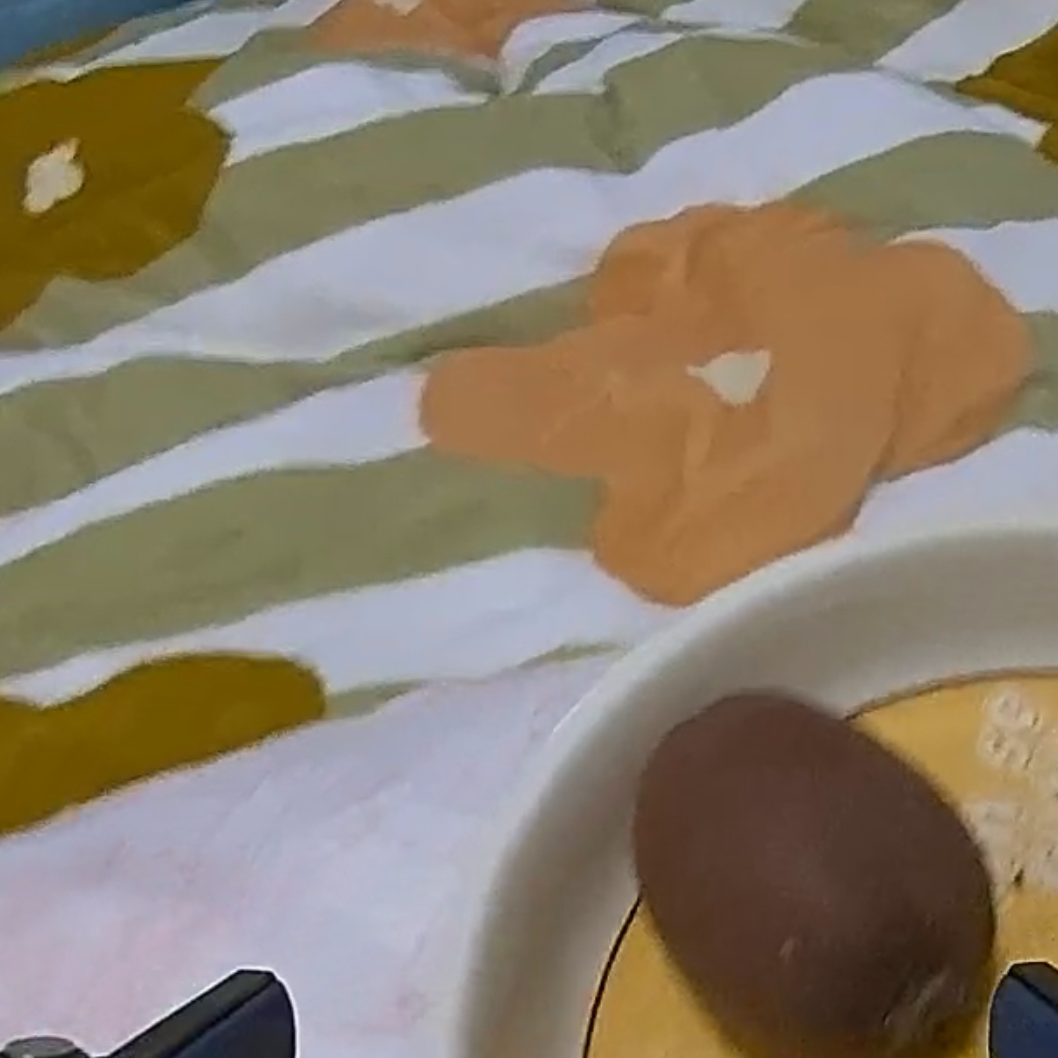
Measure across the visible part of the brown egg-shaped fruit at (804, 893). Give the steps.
Real size ≈ 4.7 cm
Endpoints: (681, 978), (945, 798)
Size in pixels = √((945 - 681)² + (978 - 798)²) = 320 px
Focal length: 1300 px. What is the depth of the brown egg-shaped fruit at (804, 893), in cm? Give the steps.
Depth = focal length × real size / size in pixels = 1300 × 4.7 / 320 = 19.1 cm
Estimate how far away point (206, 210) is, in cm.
66.1
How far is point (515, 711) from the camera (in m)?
0.273
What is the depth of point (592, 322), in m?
0.618
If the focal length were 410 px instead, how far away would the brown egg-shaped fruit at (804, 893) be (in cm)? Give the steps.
Depth = focal length × real size / size in pixels = 410 × 4.7 / 320 = 6.0 cm
